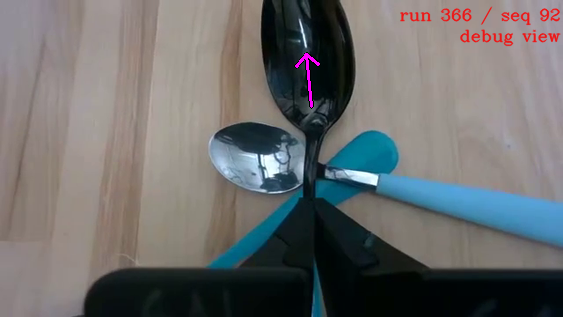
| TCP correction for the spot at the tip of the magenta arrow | 1 mm left; 55 mm up |
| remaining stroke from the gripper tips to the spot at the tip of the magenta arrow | 25 mm |
